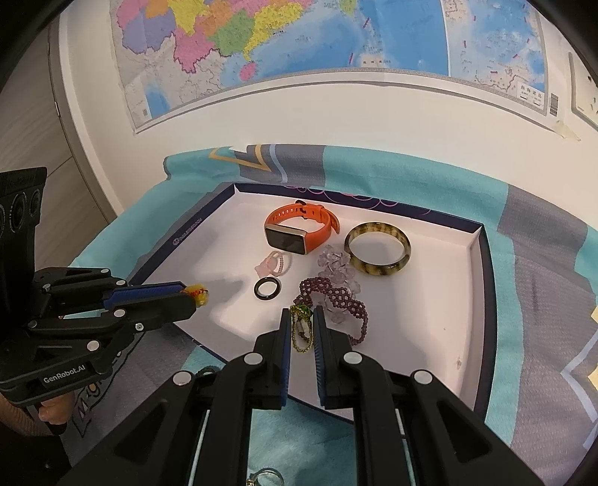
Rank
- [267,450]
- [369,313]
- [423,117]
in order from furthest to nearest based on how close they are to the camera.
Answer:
1. [423,117]
2. [369,313]
3. [267,450]

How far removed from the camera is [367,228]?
0.22 m

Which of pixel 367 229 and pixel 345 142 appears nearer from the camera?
pixel 367 229

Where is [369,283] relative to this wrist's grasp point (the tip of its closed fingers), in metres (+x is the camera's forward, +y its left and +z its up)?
(0.049, -0.055, 0.016)

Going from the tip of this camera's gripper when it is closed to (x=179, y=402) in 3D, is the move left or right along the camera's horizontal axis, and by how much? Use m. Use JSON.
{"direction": "left", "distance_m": 0.039}

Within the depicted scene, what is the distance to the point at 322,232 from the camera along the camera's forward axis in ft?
0.67

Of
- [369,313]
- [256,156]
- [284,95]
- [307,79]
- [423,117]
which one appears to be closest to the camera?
[369,313]

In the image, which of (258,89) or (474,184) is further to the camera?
(258,89)

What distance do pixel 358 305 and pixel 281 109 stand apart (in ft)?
0.96

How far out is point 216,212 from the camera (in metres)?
0.27

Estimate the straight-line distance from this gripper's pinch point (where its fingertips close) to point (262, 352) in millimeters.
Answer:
45

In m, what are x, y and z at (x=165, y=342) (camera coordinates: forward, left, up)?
(0.167, 0.119, -0.074)

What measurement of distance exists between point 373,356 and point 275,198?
204 mm

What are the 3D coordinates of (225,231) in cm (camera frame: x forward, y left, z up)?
(25.7, 8.8, 3.1)

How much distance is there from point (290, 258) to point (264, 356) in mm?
133

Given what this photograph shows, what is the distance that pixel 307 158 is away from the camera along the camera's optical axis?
30.4 centimetres

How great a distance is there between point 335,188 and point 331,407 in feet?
0.95

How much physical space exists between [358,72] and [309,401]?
12.89 inches

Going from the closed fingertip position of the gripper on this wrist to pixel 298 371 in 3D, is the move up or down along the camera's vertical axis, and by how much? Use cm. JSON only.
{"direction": "down", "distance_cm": 3.9}

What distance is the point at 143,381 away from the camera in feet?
0.46

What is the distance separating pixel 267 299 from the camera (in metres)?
0.18

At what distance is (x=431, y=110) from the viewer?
7.56 inches

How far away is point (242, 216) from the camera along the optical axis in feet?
0.90

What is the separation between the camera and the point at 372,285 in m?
0.18

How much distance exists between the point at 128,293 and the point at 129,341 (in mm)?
34

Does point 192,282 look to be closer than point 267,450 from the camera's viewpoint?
No

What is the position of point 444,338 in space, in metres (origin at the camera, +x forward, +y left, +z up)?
(0.134, -0.103, -0.058)
